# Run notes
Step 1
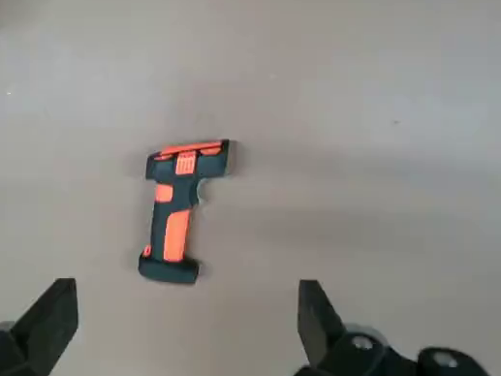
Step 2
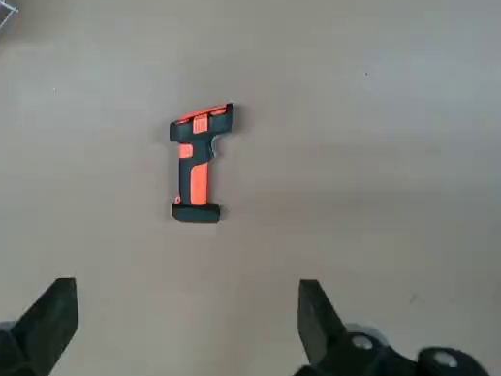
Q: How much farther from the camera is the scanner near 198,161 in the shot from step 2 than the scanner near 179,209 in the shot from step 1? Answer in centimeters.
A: 11.8 centimeters
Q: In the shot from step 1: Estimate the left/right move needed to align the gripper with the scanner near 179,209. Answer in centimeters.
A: 3.4 centimeters to the left
